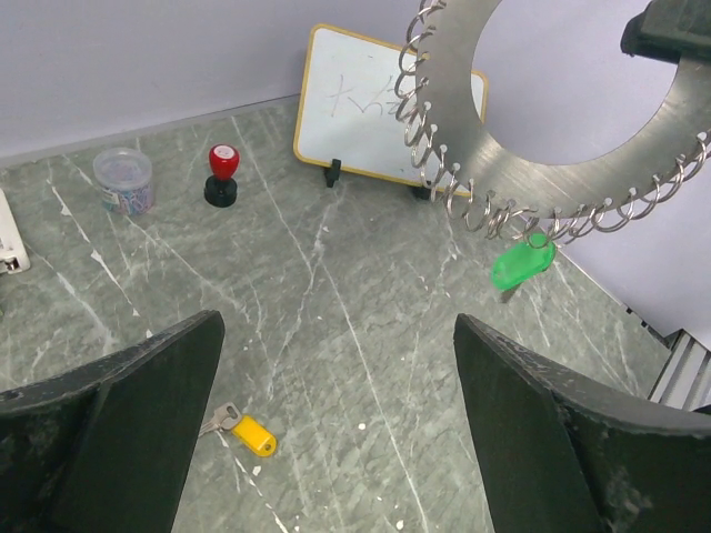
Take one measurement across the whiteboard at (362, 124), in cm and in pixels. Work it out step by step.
Real size ≈ 21.0 cm
Edges: (355, 172), (375, 40)
Size in pixels = √((375 − 355)² + (172 − 40)²) = 134 px
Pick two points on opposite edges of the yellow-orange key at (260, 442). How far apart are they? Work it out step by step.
Real size ≈ 4.2 cm
Edges: (239, 423), (273, 453)
Size in pixels = √((273 − 239)² + (453 − 423)²) = 45 px
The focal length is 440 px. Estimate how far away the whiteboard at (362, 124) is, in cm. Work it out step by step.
Distance = focal length × real size / size in pixels = 440 × 21.0 / 134 = 69.0 cm
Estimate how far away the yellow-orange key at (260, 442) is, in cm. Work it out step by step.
Distance = focal length × real size / size in pixels = 440 × 4.2 / 45 = 41.1 cm
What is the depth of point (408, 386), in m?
0.490
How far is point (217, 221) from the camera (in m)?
0.547
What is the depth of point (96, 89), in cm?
53.9
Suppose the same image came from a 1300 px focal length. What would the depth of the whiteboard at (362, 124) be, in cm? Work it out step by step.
Distance = focal length × real size / size in pixels = 1300 × 21.0 / 134 = 203.7 cm
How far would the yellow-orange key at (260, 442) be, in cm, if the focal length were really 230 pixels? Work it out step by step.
Distance = focal length × real size / size in pixels = 230 × 4.2 / 45 = 21.5 cm
